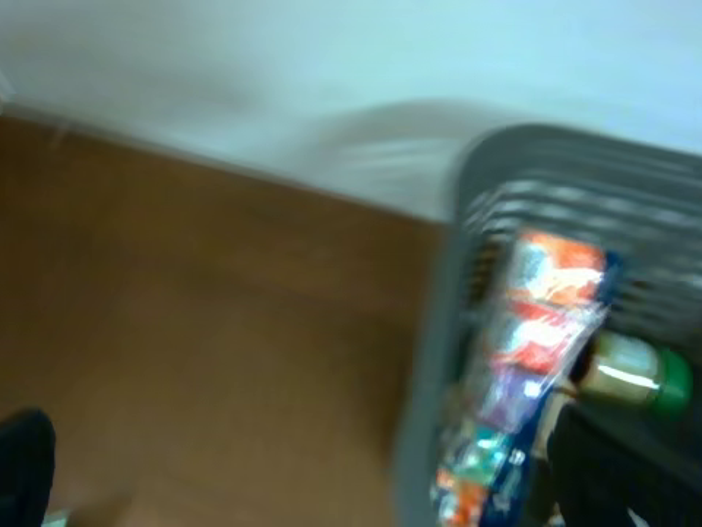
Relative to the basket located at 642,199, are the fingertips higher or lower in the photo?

lower

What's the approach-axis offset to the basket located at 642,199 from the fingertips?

0.255m

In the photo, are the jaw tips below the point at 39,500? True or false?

false

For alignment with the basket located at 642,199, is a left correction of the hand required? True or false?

false

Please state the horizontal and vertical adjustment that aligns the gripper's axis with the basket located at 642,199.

right by 0.233m; down by 0.035m

